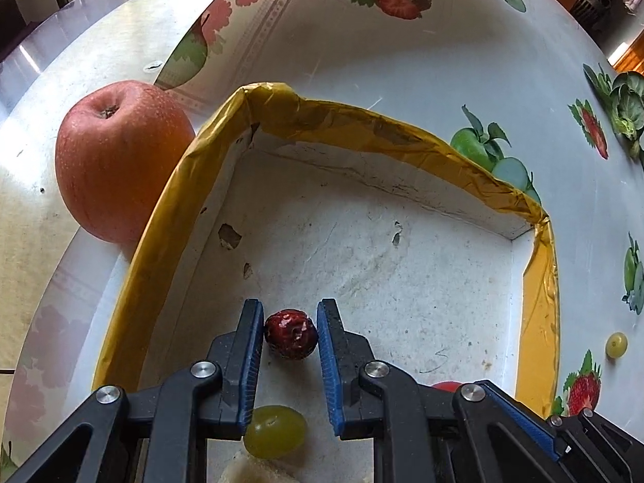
Does a push to the right in the image carry the red apple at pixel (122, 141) toward or away from the small brown round fruit at pixel (291, 334)? Answer in JSON.
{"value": "toward"}
Suppose the picture is mirrored left-to-right. Is the red apple then to the right or left of the green grape at pixel (277, 430)? Answer in JSON.
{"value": "right"}
Reading the image line by line, starting at the top like a page of text, which of the red apple or the small brown round fruit at pixel (291, 334) comes later? Answer in JSON.
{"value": "the small brown round fruit"}
